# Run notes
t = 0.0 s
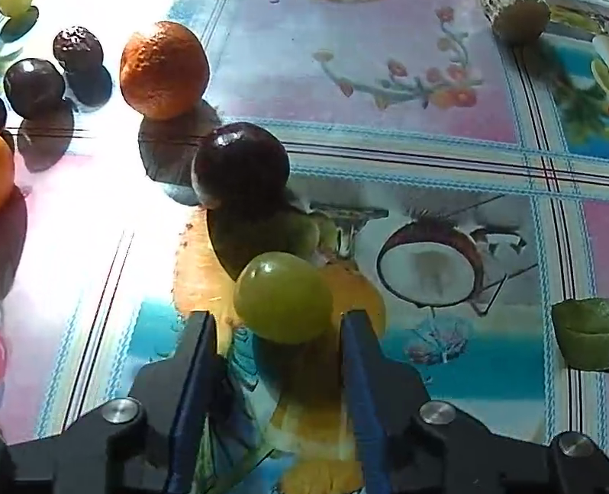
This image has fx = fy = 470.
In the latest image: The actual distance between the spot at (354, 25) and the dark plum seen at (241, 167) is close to 0.108 meters.
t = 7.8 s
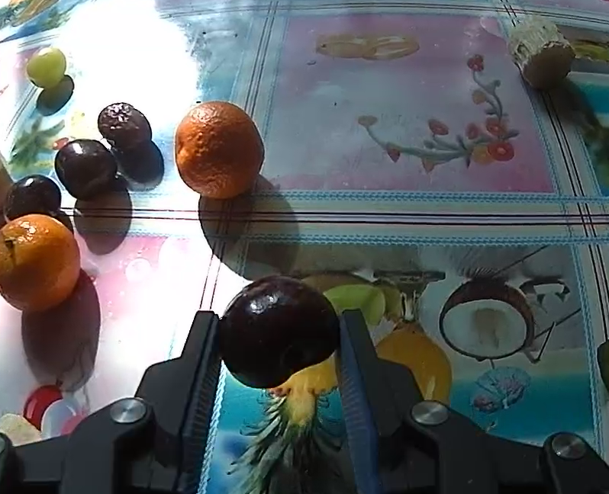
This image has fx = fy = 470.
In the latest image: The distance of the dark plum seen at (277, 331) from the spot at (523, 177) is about 0.126 meters.
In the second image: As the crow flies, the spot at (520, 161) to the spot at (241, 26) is 0.169 meters.
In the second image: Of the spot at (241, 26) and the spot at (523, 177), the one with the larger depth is the spot at (241, 26).
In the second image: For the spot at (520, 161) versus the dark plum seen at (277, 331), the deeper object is the spot at (520, 161).
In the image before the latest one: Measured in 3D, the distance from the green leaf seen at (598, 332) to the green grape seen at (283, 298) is 0.099 meters.
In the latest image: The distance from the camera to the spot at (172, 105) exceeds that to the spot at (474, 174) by 0.037 meters.
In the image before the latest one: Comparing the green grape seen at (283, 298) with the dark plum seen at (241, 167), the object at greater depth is the dark plum.
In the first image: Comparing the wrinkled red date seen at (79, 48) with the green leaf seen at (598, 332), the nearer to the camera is the green leaf.
